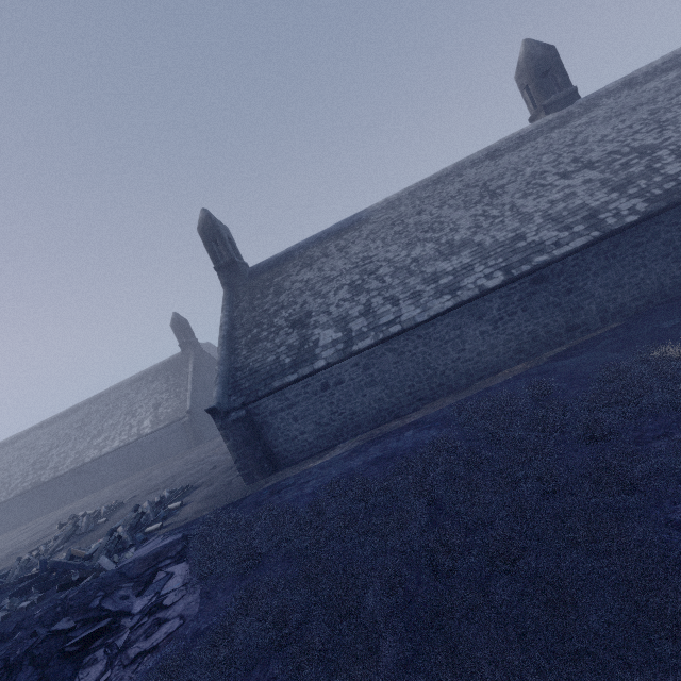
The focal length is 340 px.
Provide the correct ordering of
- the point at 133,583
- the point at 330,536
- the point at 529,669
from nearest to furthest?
the point at 529,669
the point at 330,536
the point at 133,583

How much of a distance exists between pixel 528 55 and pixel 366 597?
2377 centimetres

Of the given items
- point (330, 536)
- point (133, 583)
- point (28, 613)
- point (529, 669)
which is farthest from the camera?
point (28, 613)

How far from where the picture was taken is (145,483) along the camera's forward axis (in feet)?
77.8

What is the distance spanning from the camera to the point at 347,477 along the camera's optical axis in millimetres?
9461

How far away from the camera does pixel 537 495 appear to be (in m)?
5.04

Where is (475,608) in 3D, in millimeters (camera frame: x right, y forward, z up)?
(1512, 3824, -3006)

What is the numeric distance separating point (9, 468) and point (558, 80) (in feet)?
184

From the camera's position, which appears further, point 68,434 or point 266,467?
point 68,434

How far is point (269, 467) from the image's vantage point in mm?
12711

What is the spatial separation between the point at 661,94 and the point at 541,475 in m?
19.9

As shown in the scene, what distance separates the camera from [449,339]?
12.1m

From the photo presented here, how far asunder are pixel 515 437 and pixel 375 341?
5978mm

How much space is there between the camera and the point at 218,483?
49.1 feet

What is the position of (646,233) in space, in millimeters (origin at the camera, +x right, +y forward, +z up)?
(10171, 11320, 3555)

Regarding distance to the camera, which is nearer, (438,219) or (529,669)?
(529,669)

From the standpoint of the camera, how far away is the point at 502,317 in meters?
11.9

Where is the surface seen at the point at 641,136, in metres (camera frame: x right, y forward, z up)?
(12.14, 13.75, 8.23)

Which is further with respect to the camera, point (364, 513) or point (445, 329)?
point (445, 329)

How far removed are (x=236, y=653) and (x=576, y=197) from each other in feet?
53.9

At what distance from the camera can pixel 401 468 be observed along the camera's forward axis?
768cm

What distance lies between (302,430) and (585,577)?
33.3 ft

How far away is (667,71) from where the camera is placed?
634 inches
